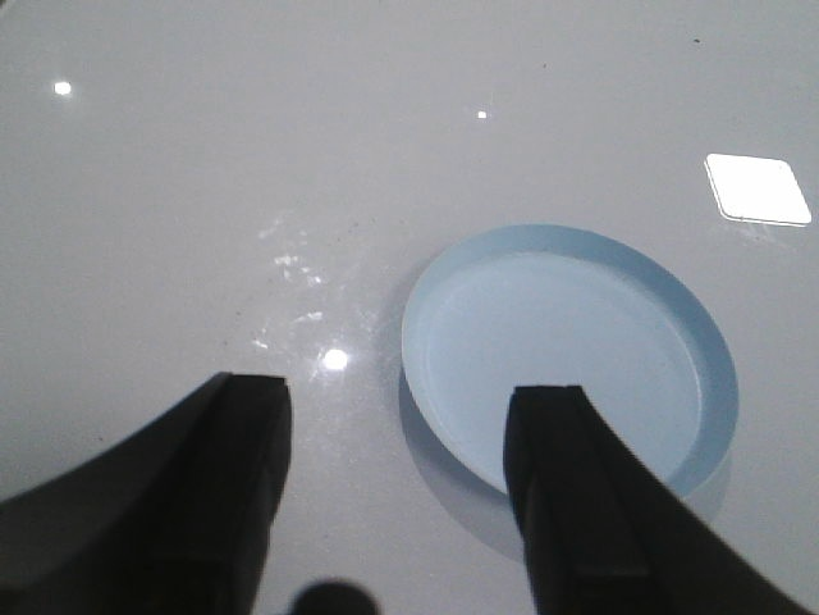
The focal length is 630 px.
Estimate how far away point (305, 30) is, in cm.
55.4
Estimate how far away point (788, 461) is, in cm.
33.6
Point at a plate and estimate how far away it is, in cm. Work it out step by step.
Pixel: (532, 304)
Edge pixels: (402, 354), (732, 364)
Span in pixels = √((732 − 402)² + (364 − 354)²) = 330 px
Actual span ≈ 18.7 cm
Distance = focal length × actual span / span in pixels = 630 × 18.7 / 330 = 35.7 cm
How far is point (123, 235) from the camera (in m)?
0.39
